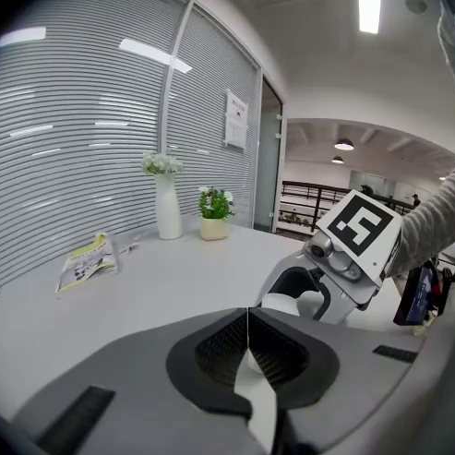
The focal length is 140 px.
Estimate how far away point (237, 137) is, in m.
1.13
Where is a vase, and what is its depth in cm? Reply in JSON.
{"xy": [214, 229], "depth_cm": 49.2}
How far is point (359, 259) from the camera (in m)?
0.11
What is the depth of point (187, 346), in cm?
4.9
